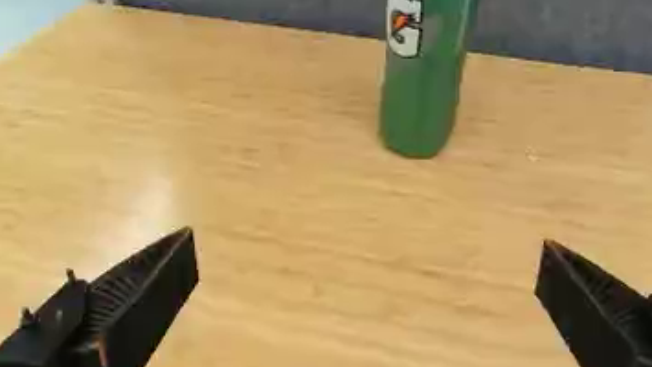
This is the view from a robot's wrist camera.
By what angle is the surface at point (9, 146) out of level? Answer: About 0 deg
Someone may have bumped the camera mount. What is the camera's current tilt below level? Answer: About 47 deg
